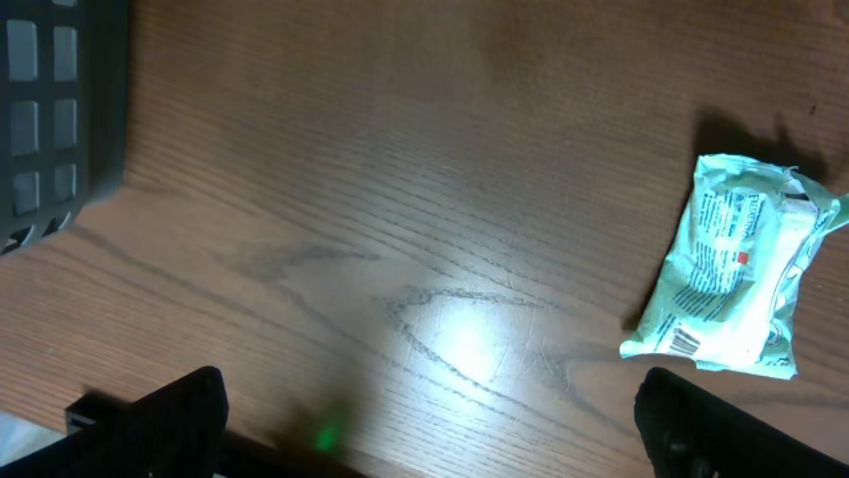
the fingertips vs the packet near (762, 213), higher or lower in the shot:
Lower
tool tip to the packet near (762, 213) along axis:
11.5 cm
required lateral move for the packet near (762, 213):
Right
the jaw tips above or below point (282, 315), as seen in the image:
Below
